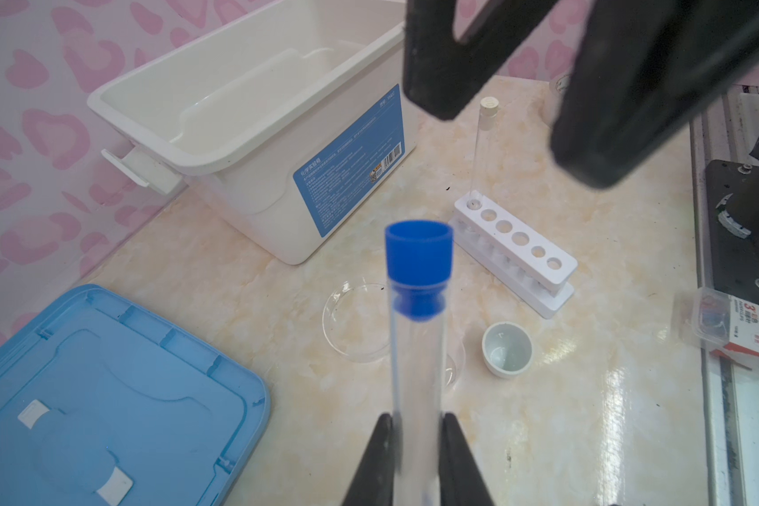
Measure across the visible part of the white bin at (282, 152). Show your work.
True span: about 28.3 cm
Opposite edges: (228, 25), (330, 233)
Span in the image = sqrt((330 - 228)^2 + (233 - 25)^2) = 232 px
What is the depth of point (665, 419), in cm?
25.4
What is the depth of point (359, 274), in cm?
36.5
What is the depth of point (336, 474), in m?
0.26
